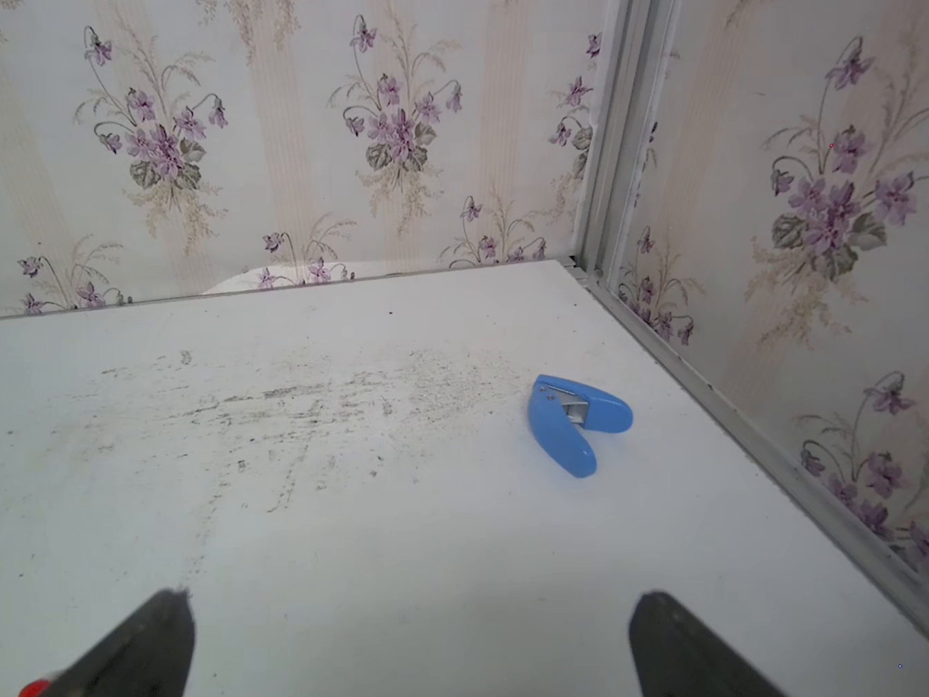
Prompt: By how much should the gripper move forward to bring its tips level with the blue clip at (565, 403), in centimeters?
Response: The remaining forward travel before the fingers are even with the blue clip at (565, 403) is 17.8 centimeters.

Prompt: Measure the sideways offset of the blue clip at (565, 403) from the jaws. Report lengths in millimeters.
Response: The lateral move that lines the hand up with the blue clip at (565, 403) is 99 millimeters to the right.

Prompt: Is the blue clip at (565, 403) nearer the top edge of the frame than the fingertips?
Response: Yes.

